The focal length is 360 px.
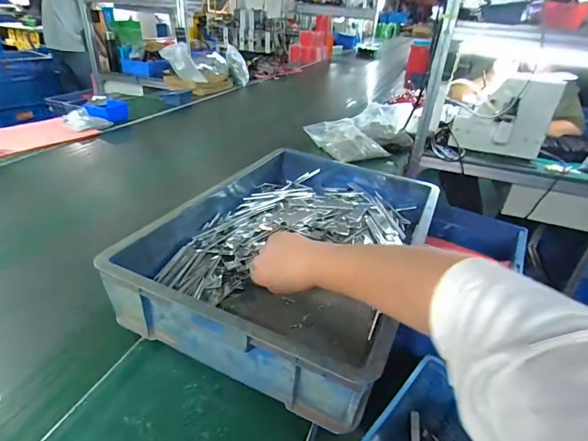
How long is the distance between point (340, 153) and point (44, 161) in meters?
1.014

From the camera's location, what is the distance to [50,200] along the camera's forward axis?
1231 mm

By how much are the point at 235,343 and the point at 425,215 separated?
454 millimetres

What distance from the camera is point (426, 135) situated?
4.806 feet

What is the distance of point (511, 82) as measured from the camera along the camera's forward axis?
1.316m

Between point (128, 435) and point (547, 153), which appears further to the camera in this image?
point (547, 153)

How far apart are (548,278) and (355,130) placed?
1.494 meters

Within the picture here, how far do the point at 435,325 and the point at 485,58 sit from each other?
166.7 cm

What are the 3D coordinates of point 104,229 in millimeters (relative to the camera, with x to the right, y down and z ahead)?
(-730, 34, 1394)

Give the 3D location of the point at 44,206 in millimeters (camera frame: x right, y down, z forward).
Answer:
(-836, -49, 1214)

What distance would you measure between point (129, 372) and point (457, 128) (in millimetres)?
1490

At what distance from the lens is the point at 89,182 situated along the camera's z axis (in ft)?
4.466

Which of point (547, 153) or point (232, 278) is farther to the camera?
point (547, 153)

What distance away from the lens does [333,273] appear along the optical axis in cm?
46.4

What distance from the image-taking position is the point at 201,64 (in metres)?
2.234

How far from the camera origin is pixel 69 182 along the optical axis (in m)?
1.298

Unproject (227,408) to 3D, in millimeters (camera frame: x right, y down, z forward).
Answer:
(-88, 248, 476)

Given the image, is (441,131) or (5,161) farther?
(441,131)

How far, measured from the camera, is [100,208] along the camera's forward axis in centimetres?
139.5

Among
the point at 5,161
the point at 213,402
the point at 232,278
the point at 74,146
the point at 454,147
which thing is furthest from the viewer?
the point at 454,147

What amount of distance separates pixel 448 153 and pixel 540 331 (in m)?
1.354

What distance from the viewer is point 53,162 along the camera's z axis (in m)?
1.249

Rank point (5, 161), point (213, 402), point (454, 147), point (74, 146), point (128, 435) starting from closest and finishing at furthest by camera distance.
1. point (128, 435)
2. point (213, 402)
3. point (5, 161)
4. point (74, 146)
5. point (454, 147)
